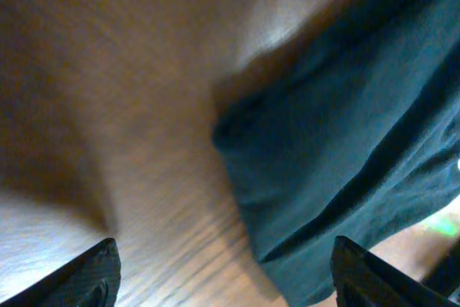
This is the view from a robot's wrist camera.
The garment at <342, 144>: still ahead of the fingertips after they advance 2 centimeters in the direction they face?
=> Yep
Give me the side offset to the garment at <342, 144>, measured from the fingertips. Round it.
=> Right by 0.05 meters
